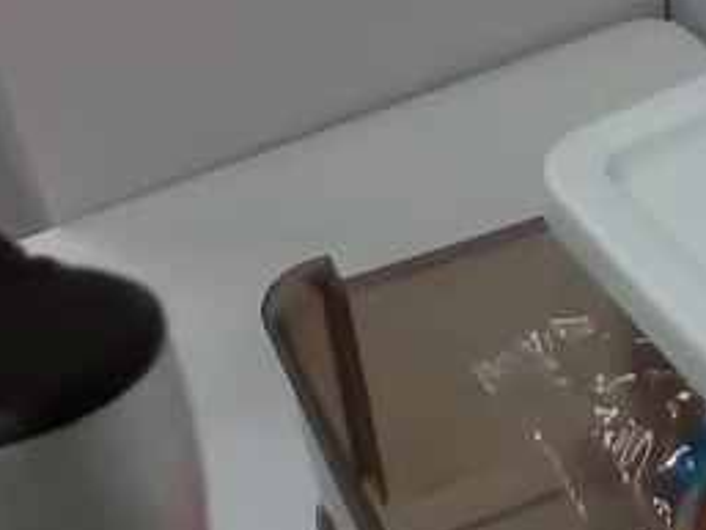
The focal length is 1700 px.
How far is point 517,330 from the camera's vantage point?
434 mm

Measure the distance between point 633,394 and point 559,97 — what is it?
1.613 feet

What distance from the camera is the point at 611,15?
3.112 ft

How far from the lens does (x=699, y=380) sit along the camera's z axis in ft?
1.166

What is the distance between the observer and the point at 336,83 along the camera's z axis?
2.979 ft

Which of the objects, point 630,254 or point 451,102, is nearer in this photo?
point 630,254

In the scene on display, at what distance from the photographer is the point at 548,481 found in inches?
17.10

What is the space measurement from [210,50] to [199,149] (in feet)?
0.195

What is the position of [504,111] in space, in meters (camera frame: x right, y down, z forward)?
(0.078, -0.080, 0.890)

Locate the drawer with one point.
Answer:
(361, 459)

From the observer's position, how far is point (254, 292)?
81.2cm

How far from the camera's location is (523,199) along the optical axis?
836 millimetres

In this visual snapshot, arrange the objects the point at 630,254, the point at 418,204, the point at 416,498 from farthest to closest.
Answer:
the point at 418,204, the point at 416,498, the point at 630,254

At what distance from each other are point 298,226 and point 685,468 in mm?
458

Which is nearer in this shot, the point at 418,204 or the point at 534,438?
the point at 534,438

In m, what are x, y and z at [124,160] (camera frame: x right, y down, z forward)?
(-0.118, -0.054, 0.890)

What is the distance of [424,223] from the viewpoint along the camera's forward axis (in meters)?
0.834

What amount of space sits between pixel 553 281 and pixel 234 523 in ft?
1.005
